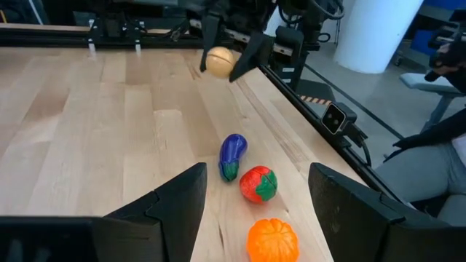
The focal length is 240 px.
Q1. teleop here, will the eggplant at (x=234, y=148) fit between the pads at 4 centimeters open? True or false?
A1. True.

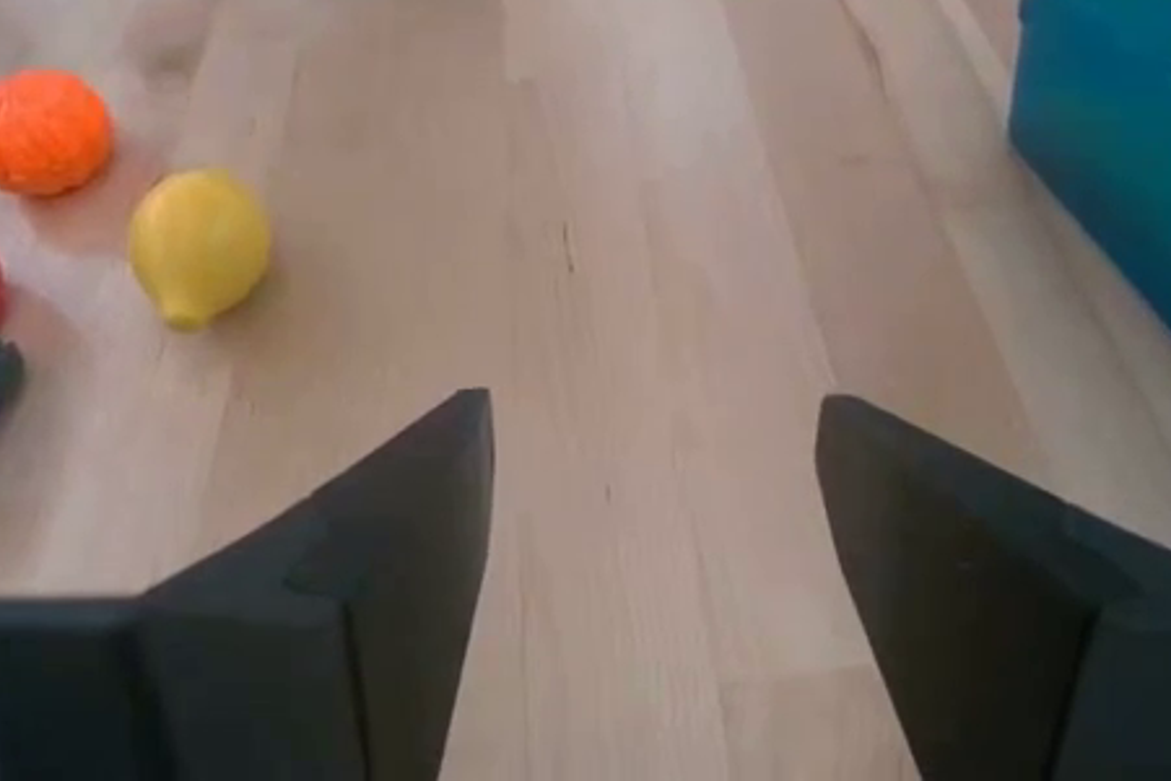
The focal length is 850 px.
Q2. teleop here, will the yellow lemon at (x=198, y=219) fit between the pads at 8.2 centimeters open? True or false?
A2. True.

